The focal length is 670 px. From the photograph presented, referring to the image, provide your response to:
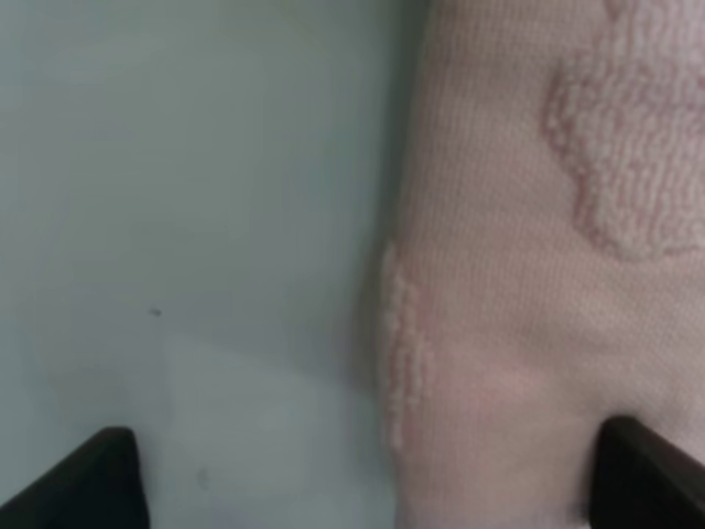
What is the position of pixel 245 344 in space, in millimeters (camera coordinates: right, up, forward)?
(-20, -14, 121)

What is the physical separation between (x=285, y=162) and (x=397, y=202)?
19 mm

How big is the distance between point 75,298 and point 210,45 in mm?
51

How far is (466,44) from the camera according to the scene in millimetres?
91

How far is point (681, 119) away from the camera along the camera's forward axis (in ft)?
0.307

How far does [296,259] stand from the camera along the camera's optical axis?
0.114 metres

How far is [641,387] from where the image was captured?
0.360 ft

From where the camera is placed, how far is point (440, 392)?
0.107 meters

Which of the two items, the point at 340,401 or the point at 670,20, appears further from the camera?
the point at 340,401

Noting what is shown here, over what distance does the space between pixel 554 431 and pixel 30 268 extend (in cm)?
9.4

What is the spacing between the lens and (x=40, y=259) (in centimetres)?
11.7

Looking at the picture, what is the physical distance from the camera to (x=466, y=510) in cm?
11.6

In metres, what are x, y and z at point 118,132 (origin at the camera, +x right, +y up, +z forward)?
(-0.038, 0.021, 0.107)

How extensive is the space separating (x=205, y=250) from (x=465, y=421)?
0.052 metres

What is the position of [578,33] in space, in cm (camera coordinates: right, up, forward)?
(2.9, 3.1, 8.9)

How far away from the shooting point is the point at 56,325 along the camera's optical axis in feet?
0.400

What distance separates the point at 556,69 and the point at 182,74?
0.180 feet

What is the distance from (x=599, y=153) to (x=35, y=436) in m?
0.114

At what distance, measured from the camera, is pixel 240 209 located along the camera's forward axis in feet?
0.365
